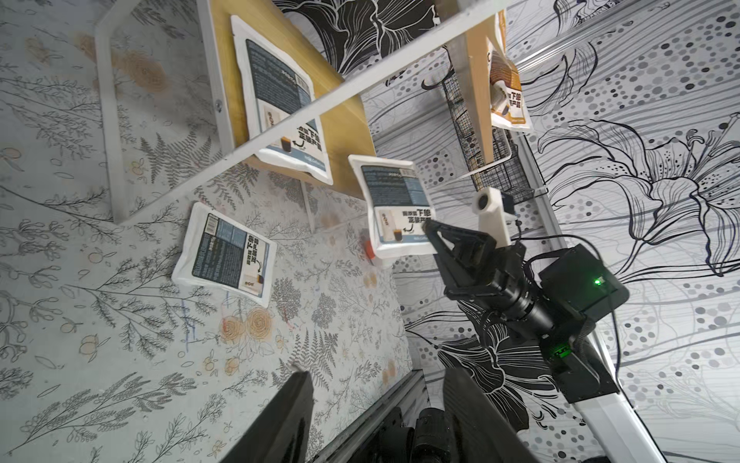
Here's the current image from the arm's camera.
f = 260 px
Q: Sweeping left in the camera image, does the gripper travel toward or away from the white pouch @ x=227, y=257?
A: toward
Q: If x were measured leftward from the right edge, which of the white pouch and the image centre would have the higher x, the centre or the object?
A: the object
